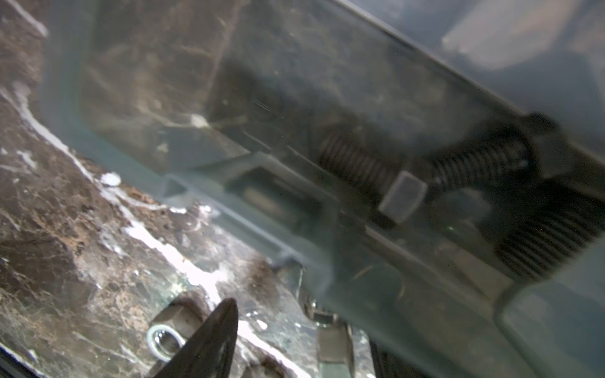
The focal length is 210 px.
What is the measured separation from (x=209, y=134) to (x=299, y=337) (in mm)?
102

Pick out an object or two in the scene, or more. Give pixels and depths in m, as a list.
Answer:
- hex nut [164, 337]: 0.113 m

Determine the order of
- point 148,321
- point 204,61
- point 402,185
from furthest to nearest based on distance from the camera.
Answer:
point 148,321
point 204,61
point 402,185

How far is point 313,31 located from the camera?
0.077m

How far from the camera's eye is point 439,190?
0.234 ft

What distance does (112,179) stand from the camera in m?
0.110

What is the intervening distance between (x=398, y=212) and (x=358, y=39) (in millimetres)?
58

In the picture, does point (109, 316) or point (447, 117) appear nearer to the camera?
point (447, 117)

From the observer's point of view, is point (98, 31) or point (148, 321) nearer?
point (98, 31)

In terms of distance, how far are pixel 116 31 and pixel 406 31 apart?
11.7cm

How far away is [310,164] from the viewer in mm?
88

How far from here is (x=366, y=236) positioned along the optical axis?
90mm

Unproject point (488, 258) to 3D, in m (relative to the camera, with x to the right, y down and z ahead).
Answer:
(0.072, 0.025, 0.082)

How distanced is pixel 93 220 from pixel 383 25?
0.540ft

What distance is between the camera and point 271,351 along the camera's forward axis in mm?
114

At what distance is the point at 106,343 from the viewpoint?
0.455ft

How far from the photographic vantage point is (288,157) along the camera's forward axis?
89 mm

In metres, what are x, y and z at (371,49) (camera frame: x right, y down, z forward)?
(0.025, -0.046, 0.075)
